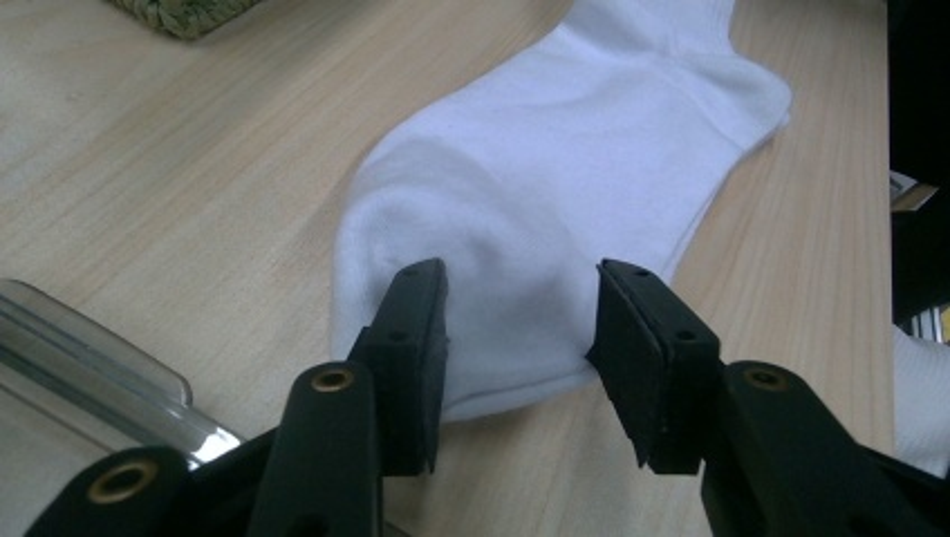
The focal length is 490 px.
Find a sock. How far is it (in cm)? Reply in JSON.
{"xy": [556, 171], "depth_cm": 13.8}
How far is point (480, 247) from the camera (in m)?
0.102
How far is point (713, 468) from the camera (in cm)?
6.8
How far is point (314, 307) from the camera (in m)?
0.106
